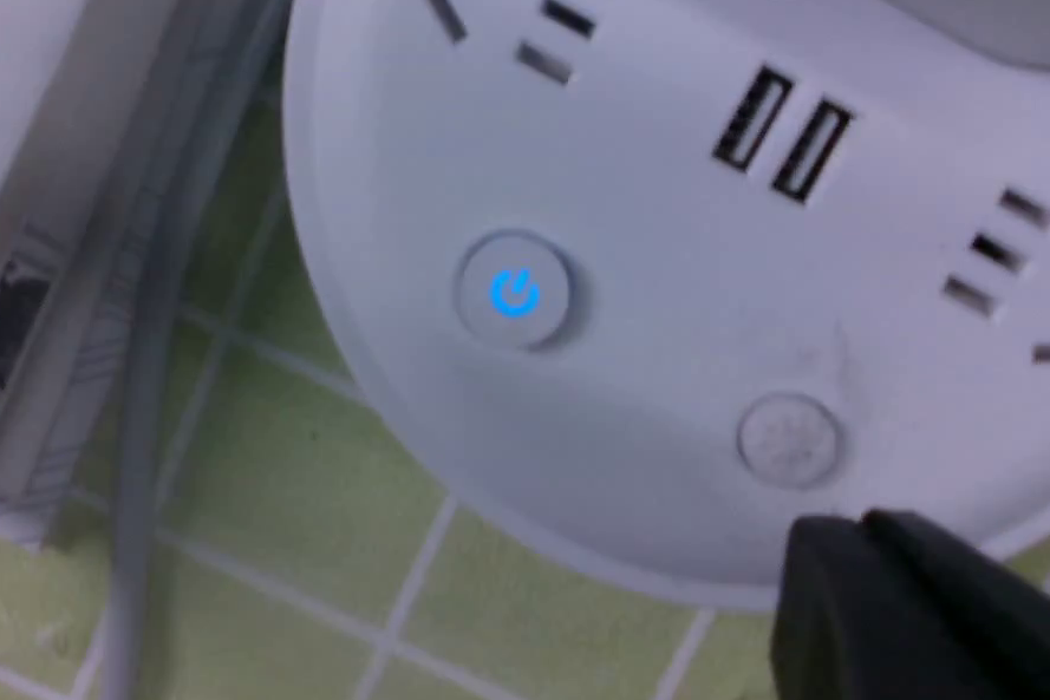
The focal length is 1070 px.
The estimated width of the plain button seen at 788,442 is 1.4 cm.
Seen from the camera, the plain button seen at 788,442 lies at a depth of 14.4 cm.
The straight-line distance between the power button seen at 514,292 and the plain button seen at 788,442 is 4.2 cm.
